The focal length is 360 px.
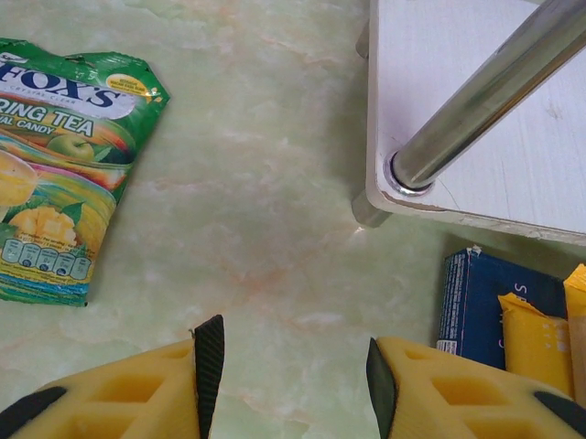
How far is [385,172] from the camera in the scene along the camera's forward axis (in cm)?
20.1

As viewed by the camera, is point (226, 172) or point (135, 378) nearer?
point (135, 378)

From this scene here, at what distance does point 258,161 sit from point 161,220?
0.261ft

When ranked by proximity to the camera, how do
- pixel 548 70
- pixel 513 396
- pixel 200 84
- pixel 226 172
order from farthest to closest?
pixel 200 84, pixel 226 172, pixel 548 70, pixel 513 396

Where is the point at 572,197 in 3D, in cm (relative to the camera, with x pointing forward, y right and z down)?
(22.3, 17.5, -1.4)

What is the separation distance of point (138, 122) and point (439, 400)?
0.773 feet

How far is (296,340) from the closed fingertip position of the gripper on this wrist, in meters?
0.14

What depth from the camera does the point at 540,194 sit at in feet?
0.72

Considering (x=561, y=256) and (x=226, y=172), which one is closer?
(x=226, y=172)

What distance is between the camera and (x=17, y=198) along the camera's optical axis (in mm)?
191

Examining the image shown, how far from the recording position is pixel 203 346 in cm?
8.3

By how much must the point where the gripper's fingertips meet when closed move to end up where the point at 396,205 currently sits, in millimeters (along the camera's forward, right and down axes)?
(105, 57, -38)

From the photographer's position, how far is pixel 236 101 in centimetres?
27.6

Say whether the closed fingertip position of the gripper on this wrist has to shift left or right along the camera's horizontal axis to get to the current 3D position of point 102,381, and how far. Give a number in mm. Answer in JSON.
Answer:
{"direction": "left", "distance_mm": 37}

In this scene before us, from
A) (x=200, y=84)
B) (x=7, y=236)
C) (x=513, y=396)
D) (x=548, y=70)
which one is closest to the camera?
(x=513, y=396)

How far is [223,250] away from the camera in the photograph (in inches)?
9.22

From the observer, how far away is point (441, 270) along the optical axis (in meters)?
0.26

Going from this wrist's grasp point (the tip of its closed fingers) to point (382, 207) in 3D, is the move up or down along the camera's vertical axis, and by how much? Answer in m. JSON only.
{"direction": "up", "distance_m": 0.037}

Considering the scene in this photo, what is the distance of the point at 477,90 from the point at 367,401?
18.2 centimetres

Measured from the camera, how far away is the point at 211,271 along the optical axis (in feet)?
0.75

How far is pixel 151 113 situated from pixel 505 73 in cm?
20.9

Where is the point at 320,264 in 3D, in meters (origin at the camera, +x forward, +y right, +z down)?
(0.244, 0.019, 0.031)

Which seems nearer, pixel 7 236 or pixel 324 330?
pixel 7 236

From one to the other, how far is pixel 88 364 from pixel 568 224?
290mm

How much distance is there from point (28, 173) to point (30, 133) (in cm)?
2.7

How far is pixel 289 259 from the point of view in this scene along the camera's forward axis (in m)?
0.24

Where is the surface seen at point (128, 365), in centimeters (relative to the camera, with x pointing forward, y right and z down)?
(7.2, -3.3, 2.9)
